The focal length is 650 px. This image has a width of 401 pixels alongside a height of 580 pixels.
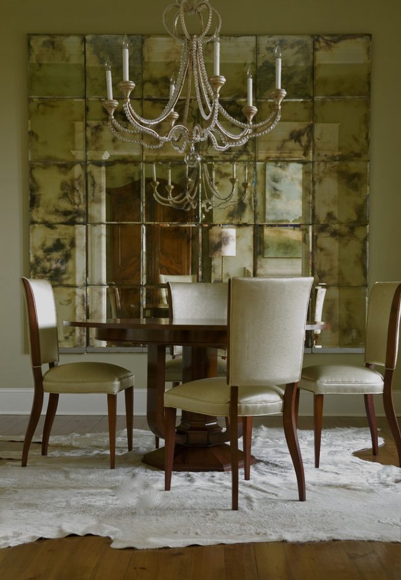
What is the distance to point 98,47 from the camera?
5066mm

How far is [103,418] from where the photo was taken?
496 centimetres

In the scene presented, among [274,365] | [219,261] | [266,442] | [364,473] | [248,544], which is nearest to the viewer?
[248,544]

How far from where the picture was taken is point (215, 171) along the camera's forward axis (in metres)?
5.05

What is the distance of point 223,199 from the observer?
5070 millimetres

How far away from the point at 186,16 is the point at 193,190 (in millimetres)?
1365

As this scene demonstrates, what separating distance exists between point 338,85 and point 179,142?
1.33m

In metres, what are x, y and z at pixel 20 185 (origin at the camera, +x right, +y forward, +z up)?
(-1.42, 5.11, 0.82)

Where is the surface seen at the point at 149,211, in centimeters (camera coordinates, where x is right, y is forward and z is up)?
(-40, 506, 61)

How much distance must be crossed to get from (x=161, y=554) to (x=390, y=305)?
6.54ft

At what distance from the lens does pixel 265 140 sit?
5066 mm

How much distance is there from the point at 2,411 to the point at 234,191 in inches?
98.5

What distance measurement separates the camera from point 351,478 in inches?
124

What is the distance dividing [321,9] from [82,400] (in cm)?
361

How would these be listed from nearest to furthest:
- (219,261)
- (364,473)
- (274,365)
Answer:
(274,365)
(364,473)
(219,261)

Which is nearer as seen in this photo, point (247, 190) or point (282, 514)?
point (282, 514)

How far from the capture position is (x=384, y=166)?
509 cm

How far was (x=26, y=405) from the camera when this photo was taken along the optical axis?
5.09 metres

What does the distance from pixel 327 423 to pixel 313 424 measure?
139 millimetres

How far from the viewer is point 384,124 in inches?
201

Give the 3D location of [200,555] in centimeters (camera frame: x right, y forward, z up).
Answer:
(0, 220, -90)

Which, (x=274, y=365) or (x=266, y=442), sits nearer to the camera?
(x=274, y=365)

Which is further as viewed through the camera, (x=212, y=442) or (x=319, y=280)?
(x=319, y=280)
